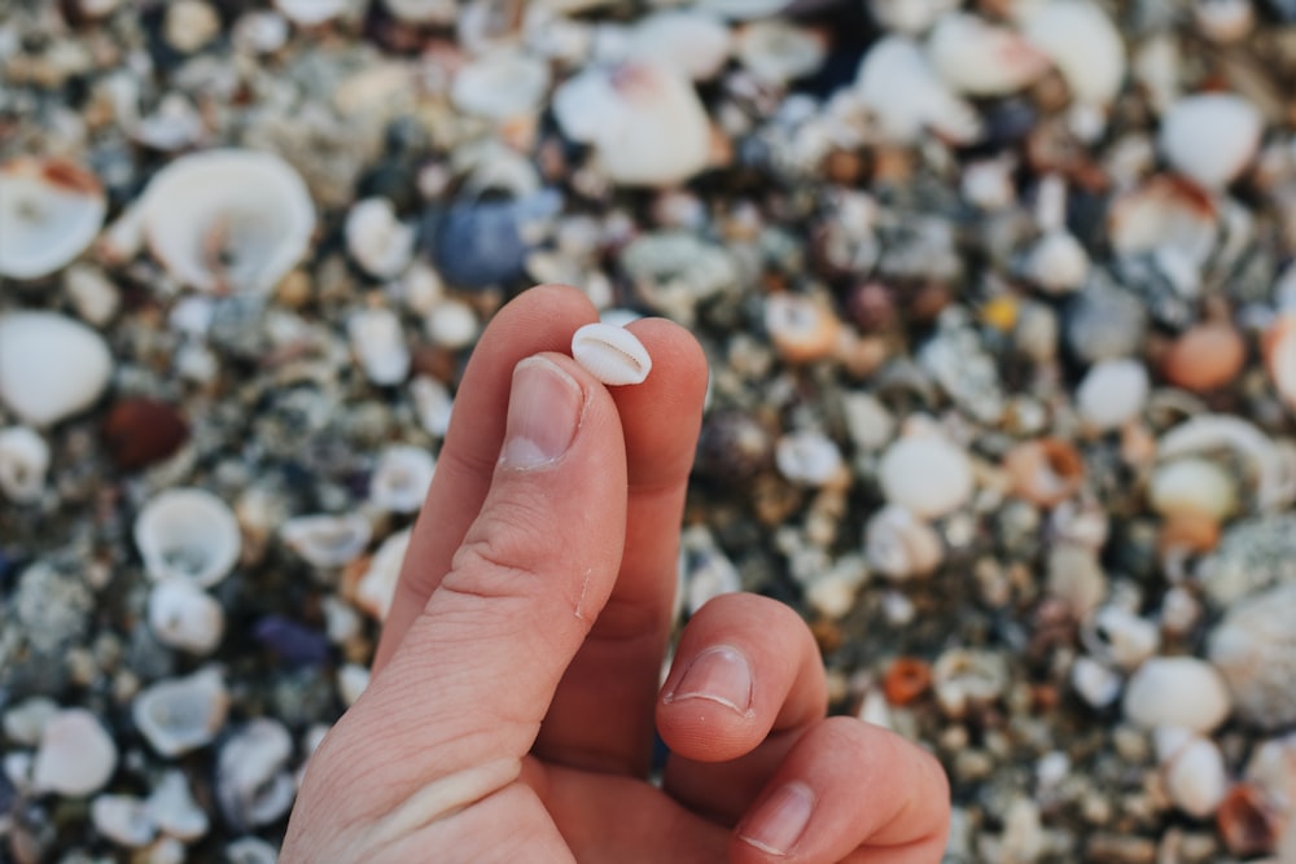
To fit around the reddish shell at [1204, 358], the fingers should spread two centimetres.
The small white shell held in fingers at [611, 354] has a depth from the camera of twenty-six centimetres.
The scallop-shaped shell at [228, 219] is approximately four centimetres in width.
The distance from the camera to the scallop-shaped shell at [228, 219] is forty-one centimetres.
The camera sees the reddish shell at [1204, 358] at a depth of forty-two centimetres.
